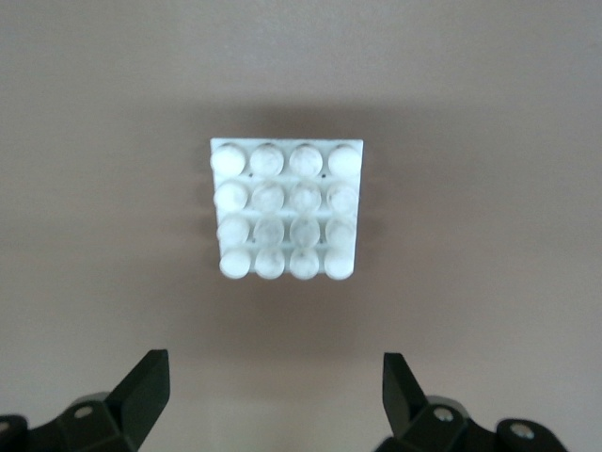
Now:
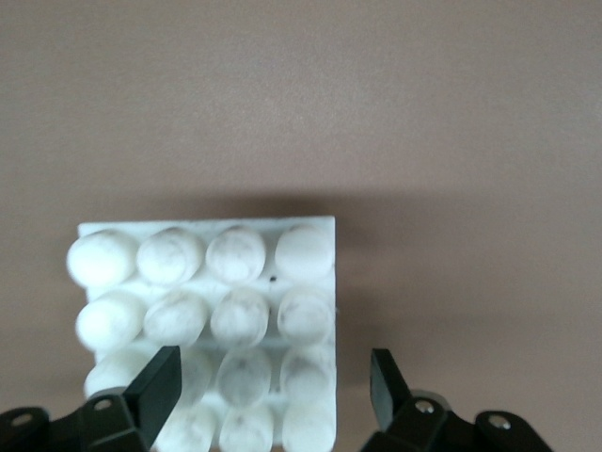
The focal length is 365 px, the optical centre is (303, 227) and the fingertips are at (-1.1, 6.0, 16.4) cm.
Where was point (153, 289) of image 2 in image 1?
[254, 179]
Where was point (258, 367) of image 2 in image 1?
[314, 225]
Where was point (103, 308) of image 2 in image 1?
[232, 186]
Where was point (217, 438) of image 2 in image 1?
[288, 264]
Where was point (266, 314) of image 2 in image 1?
[320, 196]
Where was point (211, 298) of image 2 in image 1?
[287, 185]
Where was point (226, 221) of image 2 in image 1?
[298, 140]
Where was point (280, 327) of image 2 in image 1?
[328, 202]
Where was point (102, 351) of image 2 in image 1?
[227, 213]
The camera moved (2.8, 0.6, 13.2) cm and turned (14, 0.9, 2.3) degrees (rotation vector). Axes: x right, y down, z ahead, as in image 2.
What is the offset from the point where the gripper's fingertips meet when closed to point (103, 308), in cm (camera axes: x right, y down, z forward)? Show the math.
In image 1: (232, 186)
Lens distortion: small
Corrected for the turn = (232, 186) rotated by (-14, -0.9, -2.3) degrees = (226, 279)
Disparity in x = 226 - 103 = 123 px
Pixels from centre = 226 - 303 = -77 px
Depth = (focal length · move right - pixels from centre · move ahead) / disparity = (365 · 2.8 - (-77) · 13.2) / 123 = (1022 - (-1016.4)) / 123 = 2038.4 / 123 = 16.6 cm
Right of the camera = (x - centre x) · depth / focal length = (103 - 303) · 16.6 / 365 = -9.1 cm
Down from the camera = (y - centre y) · depth / focal length = (308 - 227) · 16.6 / 365 = 3.7 cm
Offset = (right, down, depth) - fingertips = (-9.1, 3.7, 16.6) - (-1.1, 6.0, 16.4) = (-8.0, -2.3, 0.2) cm
Between the fingers? no
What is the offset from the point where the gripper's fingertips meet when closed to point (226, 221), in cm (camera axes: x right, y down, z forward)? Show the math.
In image 1: (298, 140)
Lens distortion: small
Corrected for the turn = (298, 140) rotated by (-14, -0.9, -2.3) degrees = (291, 231)
Disparity in x = 291 - 226 = 65 px
Pixels from centre = 291 - 303 = -12 px
Depth = (focal length · move right - pixels from centre · move ahead) / disparity = (365 · 2.8 - (-12) · 13.2) / 65 = (1022 - (-158.4)) / 65 = 1180.4 / 65 = 18.2 cm
Right of the camera = (x - centre x) · depth / focal length = (226 - 303) · 18.2 / 365 = -3.8 cm
Down from the camera = (y - centre y) · depth / focal length = (221 - 227) · 18.2 / 365 = -0.3 cm
Offset = (right, down, depth) - fingertips = (-3.8, -0.3, 18.2) - (-1.1, 6.0, 16.4) = (-2.7, -6.3, 1.8) cm
Between the fingers? no
